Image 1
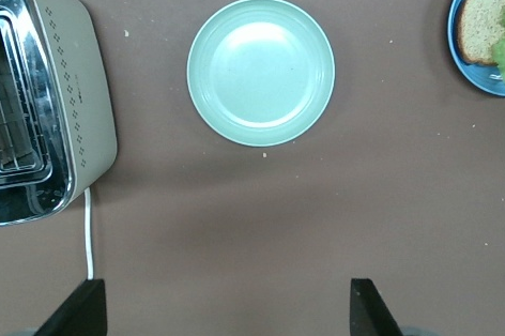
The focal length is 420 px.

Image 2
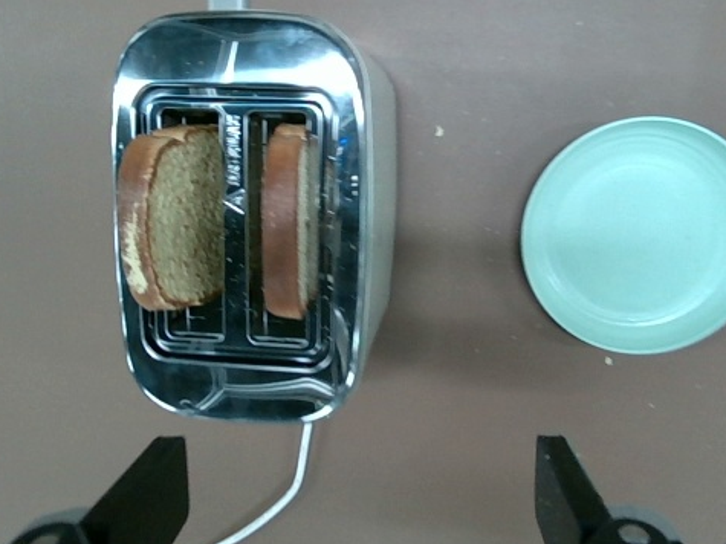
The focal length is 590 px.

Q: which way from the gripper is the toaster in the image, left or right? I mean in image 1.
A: Left.
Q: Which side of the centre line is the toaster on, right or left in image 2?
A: Left.
